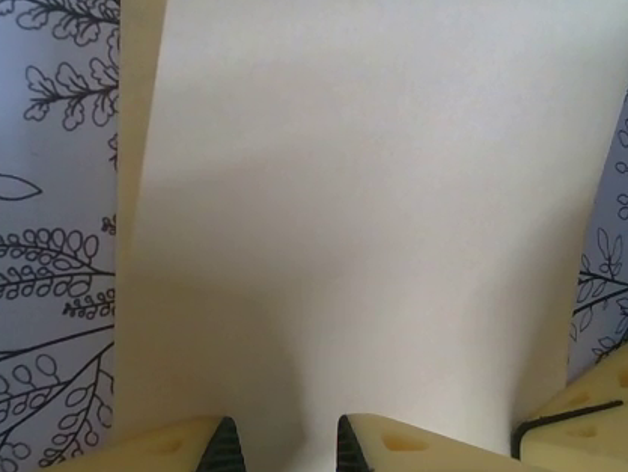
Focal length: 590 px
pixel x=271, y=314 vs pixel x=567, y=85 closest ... Pixel x=271, y=314.
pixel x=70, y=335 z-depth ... 8 centimetres.
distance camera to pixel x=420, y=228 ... 11 centimetres.
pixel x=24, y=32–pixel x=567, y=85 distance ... 10 centimetres.
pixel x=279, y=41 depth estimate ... 9 centimetres.
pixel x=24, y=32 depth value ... 7 centimetres.
